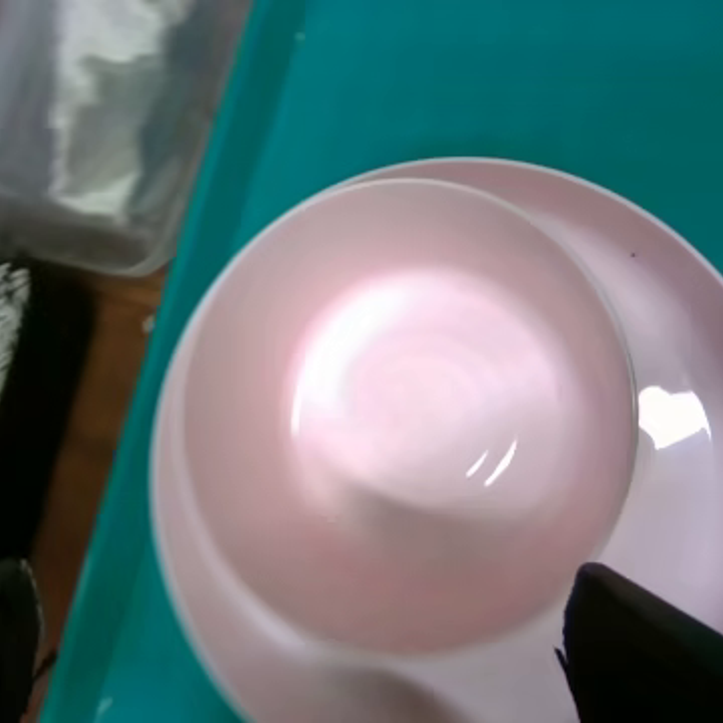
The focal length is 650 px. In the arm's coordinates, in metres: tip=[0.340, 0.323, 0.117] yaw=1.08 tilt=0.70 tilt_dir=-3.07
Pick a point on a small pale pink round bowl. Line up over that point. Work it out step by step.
Small pale pink round bowl: at (406, 398)
Spot straight below the gripper: (456, 524)
Error right in the picture ≈ -0.014 m
Error up in the picture ≈ 0.038 m
Picture right, in the arm's axes = (cos(yaw), sin(yaw)) = (cos(1.08), sin(1.08)) = (0.471, 0.882)
Picture up, in the arm's axes = (-sin(yaw), cos(yaw)) = (-0.882, 0.471)
Move = error right × picture right + error up × picture up = -0.014 × (0.471, 0.882) + 0.038 × (-0.882, 0.471) = (-0.040, 0.006) m
Goal = tip + move = (0.340, 0.323) + (-0.040, 0.006) = (0.300, 0.329) m
Distance to move = √((-0.040)² + 0.006²) = 0.040 m
Lined up already (within 0.02 m)? 0.040 ≥ 0.02, so no
